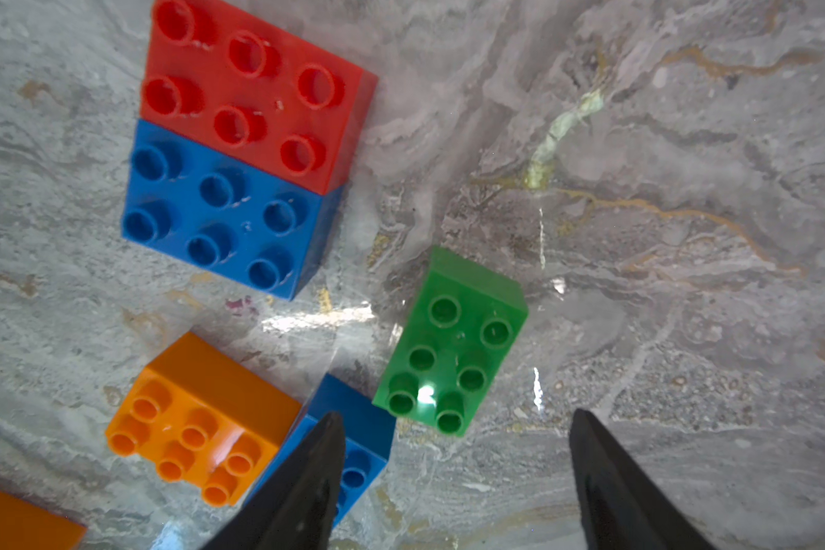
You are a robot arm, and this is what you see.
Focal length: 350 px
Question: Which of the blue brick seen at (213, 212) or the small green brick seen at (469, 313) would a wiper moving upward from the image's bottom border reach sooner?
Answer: the small green brick

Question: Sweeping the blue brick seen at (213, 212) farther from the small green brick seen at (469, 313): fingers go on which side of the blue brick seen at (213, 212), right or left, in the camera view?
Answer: right

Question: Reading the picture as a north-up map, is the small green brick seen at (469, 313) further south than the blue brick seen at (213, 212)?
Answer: yes

